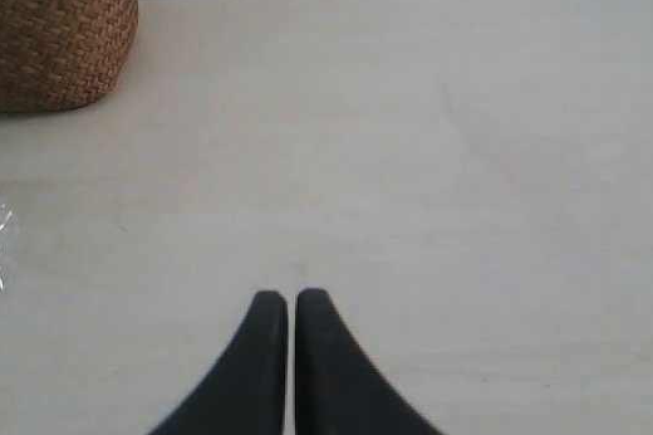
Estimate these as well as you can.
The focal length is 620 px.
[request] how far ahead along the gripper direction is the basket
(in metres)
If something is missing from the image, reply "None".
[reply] 0.328
